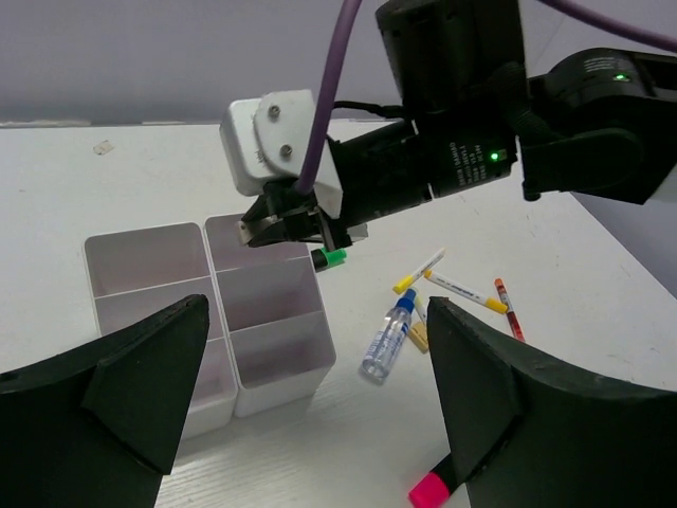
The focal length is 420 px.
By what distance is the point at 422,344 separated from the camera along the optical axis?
0.504 m

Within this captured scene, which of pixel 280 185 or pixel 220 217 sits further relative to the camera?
pixel 220 217

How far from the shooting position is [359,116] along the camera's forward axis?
2.748 feet

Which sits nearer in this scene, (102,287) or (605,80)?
(605,80)

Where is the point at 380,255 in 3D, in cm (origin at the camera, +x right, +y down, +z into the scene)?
(7.1, -0.4, 59.2)

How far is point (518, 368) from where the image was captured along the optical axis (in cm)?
8.0

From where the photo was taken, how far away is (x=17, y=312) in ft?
1.372

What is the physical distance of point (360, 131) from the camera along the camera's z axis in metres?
0.791

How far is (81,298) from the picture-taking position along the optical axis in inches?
17.51

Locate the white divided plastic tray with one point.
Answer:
(277, 370)

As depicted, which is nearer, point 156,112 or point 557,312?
point 557,312

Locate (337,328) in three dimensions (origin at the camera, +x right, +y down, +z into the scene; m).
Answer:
(0.009, 0.084, 0.499)

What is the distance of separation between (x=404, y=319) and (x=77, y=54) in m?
0.569

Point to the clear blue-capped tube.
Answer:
(389,337)

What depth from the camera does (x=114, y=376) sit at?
8.7cm

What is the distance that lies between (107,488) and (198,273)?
32.5 centimetres

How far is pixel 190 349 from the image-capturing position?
132mm

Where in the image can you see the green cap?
(331, 257)

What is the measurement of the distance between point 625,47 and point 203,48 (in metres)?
0.752

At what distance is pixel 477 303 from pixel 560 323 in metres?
0.131
